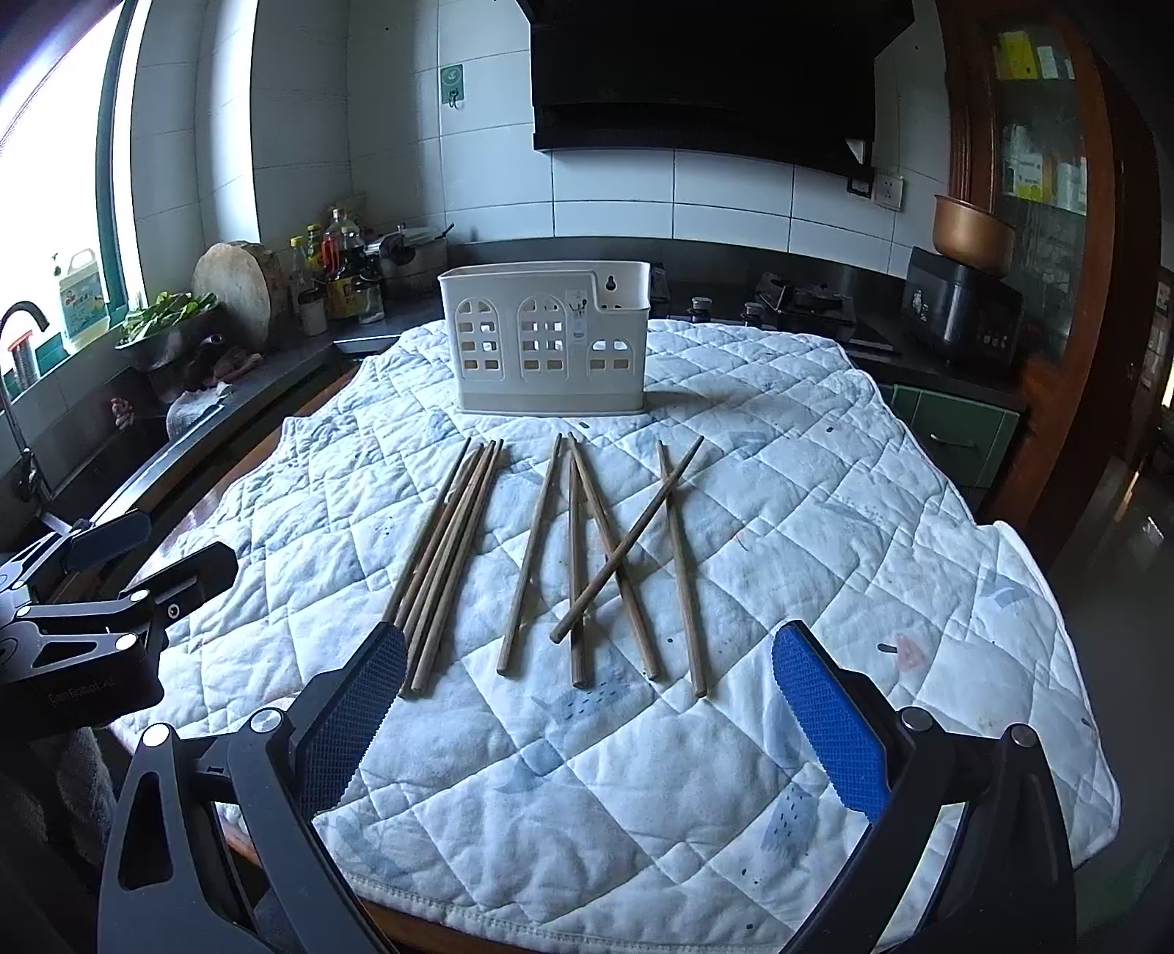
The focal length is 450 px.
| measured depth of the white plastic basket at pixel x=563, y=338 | 39.3 centimetres |
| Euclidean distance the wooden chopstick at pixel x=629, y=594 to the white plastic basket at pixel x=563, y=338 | 24.7 centimetres |
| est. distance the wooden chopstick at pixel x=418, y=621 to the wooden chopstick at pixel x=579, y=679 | 9.8 centimetres |
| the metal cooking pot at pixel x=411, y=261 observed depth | 98.5 centimetres |
